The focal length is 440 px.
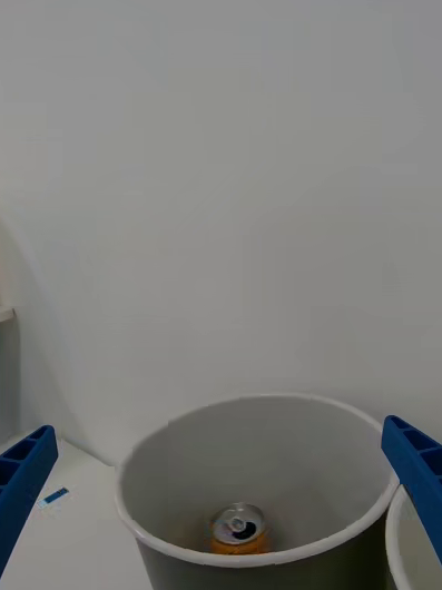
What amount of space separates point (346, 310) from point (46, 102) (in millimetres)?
510

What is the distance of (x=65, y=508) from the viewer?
641 millimetres

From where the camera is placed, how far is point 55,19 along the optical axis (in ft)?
1.849

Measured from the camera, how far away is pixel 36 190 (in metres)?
0.686

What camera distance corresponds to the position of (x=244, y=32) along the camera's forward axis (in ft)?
1.318

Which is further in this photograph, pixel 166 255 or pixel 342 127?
pixel 166 255

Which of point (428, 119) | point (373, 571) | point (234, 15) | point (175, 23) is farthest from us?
point (175, 23)

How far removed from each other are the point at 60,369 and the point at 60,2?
0.558 meters

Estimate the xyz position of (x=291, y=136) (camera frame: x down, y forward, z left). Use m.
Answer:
(-0.143, 0.398, -0.063)

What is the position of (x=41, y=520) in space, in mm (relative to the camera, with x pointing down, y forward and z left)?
(328, 619, 260)

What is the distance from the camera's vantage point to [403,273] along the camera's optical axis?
0.353 m

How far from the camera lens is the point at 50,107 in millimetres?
612

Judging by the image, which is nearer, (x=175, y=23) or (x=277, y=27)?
(x=277, y=27)

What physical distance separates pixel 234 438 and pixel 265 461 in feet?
0.122

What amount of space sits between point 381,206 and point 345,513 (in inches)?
10.12

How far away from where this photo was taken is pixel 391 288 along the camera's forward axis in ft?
1.188

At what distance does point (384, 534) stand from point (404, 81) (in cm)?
31.7

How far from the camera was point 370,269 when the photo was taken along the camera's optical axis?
1.230 ft

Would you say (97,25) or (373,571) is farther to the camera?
(97,25)

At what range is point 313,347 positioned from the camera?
1.390 feet

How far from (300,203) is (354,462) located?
9.10 inches

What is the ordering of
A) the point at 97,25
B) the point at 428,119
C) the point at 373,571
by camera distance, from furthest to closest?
the point at 97,25, the point at 428,119, the point at 373,571

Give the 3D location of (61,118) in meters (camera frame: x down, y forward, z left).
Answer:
(-0.242, 0.603, 0.219)
